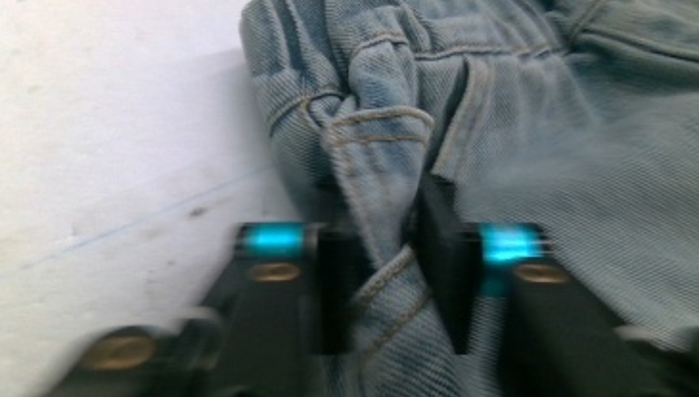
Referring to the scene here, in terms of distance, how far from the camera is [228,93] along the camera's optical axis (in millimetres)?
138

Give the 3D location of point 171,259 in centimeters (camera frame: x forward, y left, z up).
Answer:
(10.4, 4.5, -1.6)

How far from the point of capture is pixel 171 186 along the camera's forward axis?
0.378ft

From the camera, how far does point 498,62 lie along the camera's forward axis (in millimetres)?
151

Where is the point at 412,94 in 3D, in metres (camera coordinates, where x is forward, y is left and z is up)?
(0.123, -0.018, 0.030)

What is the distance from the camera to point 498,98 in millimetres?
146

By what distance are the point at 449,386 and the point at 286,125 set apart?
71 millimetres

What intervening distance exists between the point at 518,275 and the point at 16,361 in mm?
103

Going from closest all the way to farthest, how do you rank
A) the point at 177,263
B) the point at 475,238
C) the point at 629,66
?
1. the point at 475,238
2. the point at 177,263
3. the point at 629,66

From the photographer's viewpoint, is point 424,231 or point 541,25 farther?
point 541,25

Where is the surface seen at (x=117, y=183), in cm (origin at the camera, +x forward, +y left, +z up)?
(11.2, 6.3, 0.4)

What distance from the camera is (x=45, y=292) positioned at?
0.09 metres

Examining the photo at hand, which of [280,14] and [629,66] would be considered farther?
[629,66]

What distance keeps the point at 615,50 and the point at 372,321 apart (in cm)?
14.6

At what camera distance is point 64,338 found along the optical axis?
90 millimetres

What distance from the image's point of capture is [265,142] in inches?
4.96

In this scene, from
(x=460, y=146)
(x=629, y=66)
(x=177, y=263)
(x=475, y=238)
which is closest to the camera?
(x=475, y=238)

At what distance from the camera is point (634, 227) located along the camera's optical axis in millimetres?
120

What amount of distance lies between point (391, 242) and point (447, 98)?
6.3 cm

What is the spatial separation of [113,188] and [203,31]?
0.07 meters

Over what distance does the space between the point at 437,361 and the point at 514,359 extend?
0.02 m

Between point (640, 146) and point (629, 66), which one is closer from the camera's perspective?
point (640, 146)

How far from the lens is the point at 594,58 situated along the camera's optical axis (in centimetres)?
16.7
